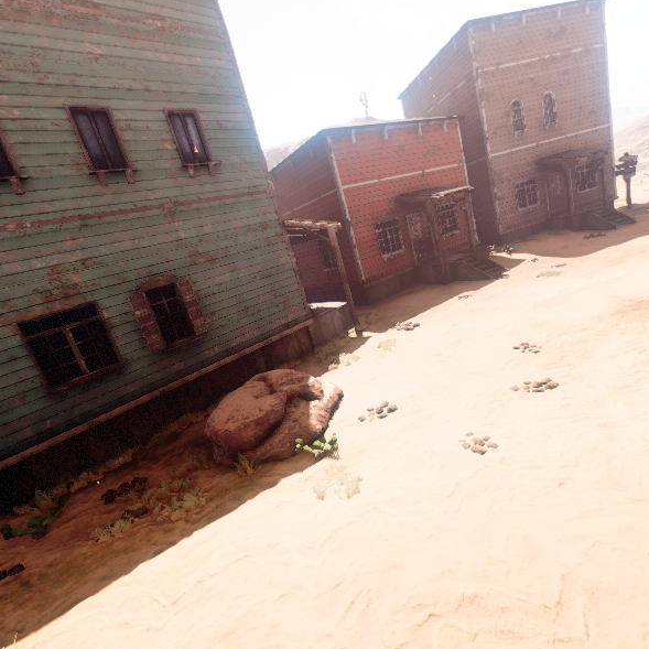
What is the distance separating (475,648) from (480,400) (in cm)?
425

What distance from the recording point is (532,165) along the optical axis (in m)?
19.1

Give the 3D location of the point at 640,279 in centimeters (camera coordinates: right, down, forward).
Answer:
(839, -119, 911)

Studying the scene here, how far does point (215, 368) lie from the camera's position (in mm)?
9223

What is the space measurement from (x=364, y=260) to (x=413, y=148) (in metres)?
5.90

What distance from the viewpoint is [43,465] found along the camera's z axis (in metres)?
7.15

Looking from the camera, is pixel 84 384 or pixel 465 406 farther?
pixel 84 384

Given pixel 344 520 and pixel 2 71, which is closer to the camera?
pixel 344 520

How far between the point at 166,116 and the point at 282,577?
9631 millimetres

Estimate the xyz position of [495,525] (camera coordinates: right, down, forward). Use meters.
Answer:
(1.54, 1.81, 3.10)

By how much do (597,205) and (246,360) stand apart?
74.2 ft

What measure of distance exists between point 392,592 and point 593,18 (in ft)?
90.3

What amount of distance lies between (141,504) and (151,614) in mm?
2668

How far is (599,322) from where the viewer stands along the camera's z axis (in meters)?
7.56

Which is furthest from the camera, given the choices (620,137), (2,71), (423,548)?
(620,137)

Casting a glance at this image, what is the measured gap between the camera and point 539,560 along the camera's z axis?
2.61 meters

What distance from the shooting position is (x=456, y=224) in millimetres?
17879

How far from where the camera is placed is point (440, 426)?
538 cm

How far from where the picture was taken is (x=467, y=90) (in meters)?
18.5

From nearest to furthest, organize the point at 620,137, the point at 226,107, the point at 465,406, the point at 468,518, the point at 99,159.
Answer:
the point at 468,518 → the point at 465,406 → the point at 226,107 → the point at 99,159 → the point at 620,137

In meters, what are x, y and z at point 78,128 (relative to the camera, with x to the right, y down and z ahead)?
(-5.15, -4.11, 7.63)

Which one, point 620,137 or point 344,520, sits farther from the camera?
point 620,137

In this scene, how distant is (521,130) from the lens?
60.3 feet
